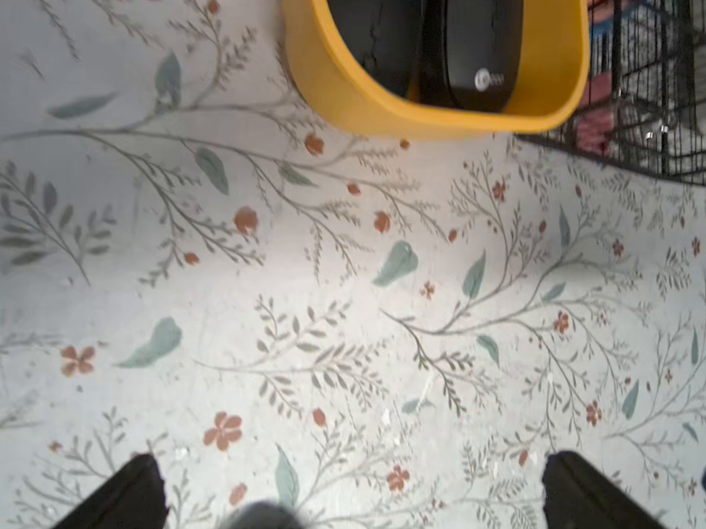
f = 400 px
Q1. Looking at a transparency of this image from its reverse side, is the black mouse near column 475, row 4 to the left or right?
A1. Left

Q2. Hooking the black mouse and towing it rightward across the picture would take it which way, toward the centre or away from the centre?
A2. Away from the centre

